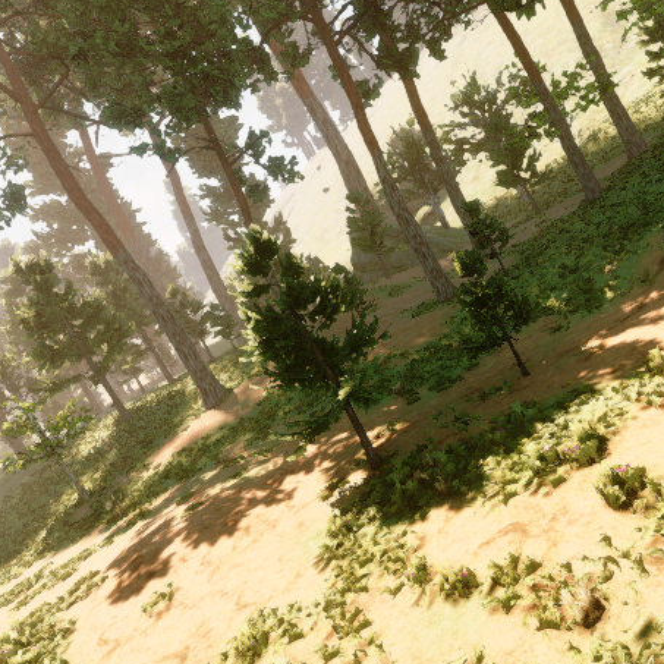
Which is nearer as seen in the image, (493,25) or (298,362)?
(298,362)

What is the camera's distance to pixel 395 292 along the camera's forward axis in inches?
1089

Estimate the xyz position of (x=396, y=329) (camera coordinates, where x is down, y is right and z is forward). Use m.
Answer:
(-0.22, 3.18, 22.26)

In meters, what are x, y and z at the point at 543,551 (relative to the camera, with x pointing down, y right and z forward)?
(2.87, 2.81, 6.18)

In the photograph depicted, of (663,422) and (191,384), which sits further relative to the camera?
(191,384)

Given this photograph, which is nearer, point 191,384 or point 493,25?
point 191,384

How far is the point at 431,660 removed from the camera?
5829 mm

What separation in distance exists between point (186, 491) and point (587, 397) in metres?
13.2

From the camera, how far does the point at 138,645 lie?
9348 millimetres

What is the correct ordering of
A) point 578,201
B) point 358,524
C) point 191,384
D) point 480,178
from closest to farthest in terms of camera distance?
point 358,524 → point 578,201 → point 191,384 → point 480,178

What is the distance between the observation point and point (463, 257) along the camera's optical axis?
11.6 m

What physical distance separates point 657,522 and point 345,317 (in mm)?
22092

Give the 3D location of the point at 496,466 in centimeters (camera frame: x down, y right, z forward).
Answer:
(242, 302, 849)

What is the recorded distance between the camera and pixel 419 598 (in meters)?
6.84

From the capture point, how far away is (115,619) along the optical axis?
1041 centimetres

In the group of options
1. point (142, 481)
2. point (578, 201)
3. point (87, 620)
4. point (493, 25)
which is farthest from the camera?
point (493, 25)

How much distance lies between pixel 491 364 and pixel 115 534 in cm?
1353

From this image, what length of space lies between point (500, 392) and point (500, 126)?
19.7 metres

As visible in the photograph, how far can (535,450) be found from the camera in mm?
7822

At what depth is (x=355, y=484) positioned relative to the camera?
1120 centimetres

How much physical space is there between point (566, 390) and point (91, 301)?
28197mm

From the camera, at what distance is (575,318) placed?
13.8 meters

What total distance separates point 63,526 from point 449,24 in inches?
1158
